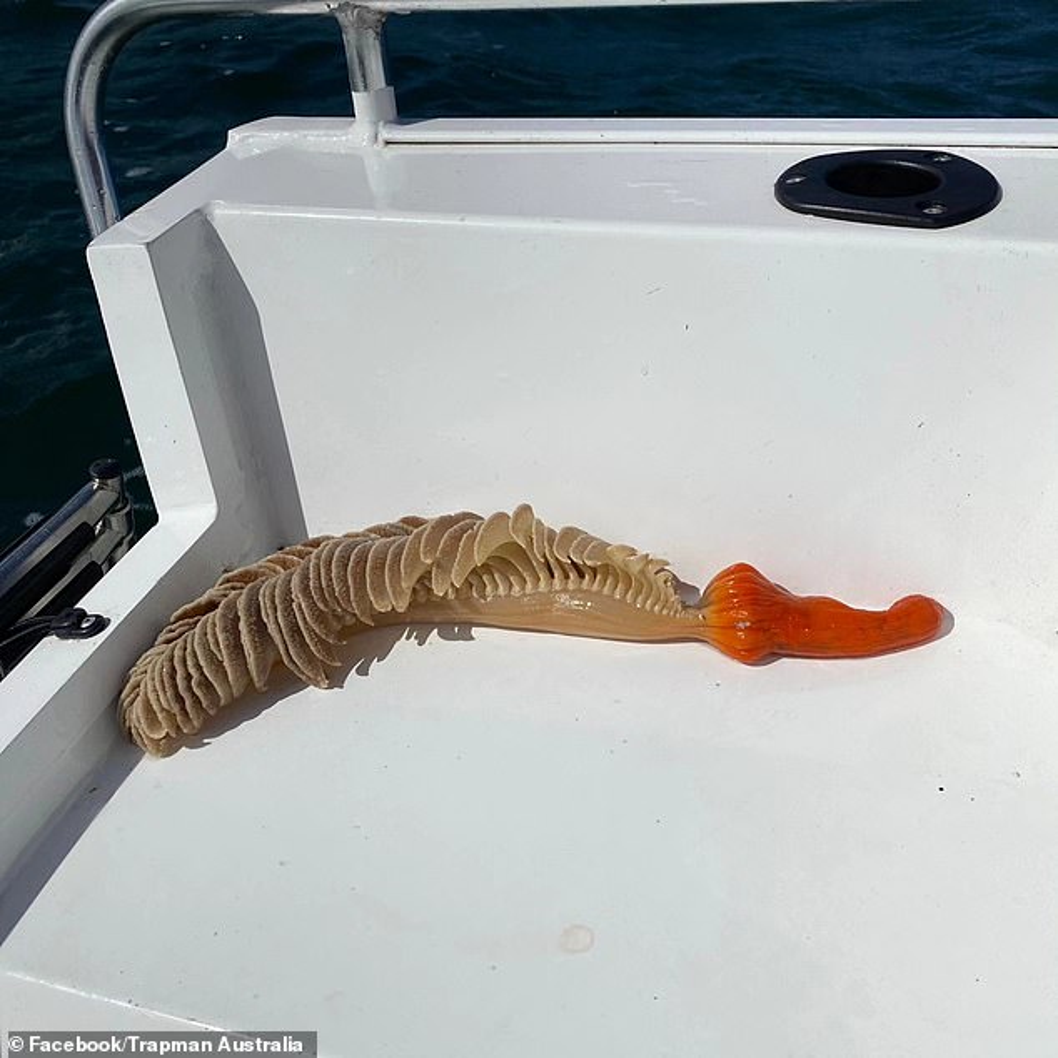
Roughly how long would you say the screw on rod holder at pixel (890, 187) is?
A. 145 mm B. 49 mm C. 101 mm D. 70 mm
C. 101 mm
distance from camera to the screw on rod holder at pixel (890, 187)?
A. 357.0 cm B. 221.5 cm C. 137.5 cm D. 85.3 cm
D. 85.3 cm
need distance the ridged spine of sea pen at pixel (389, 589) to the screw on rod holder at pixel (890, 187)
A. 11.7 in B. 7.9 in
A. 11.7 in
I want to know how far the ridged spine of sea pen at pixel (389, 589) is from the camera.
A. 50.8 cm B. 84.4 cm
B. 84.4 cm
